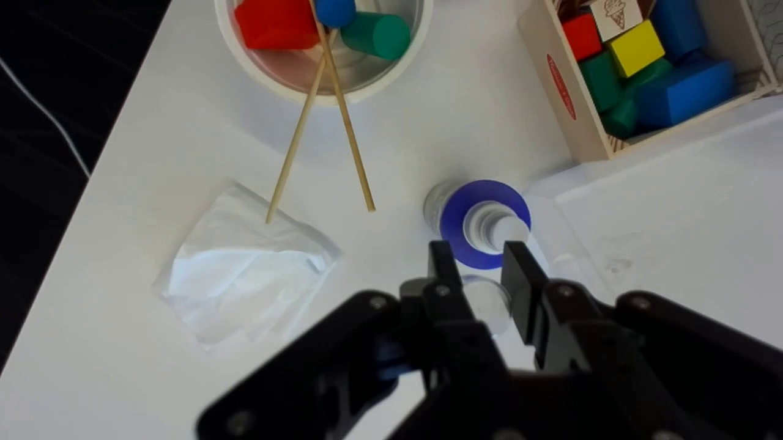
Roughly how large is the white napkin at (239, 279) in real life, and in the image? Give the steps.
Actual size ≈ 13.4 cm
Edge pixels: (199, 342), (283, 213)
Apparent size = √((283 − 199)² + (342 − 213)²) = 154 px
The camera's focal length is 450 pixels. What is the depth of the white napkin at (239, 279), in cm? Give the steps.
Distance = focal length × actual size / apparent size = 450 × 13.4 / 154 = 39.2 cm
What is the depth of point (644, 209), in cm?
38.5
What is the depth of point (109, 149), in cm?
38.2
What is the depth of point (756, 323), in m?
0.399
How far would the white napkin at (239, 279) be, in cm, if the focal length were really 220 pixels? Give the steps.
Distance = focal length × actual size / apparent size = 220 × 13.4 / 154 = 19.1 cm
